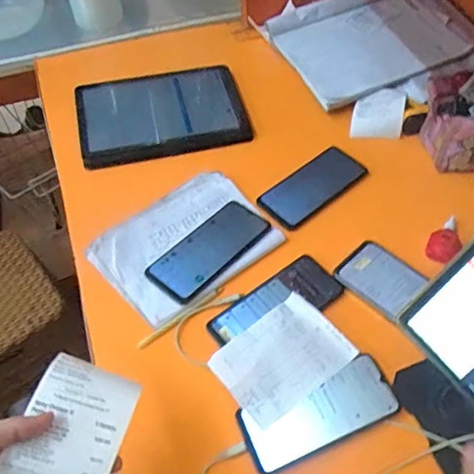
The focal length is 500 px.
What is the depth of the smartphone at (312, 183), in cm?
74.3
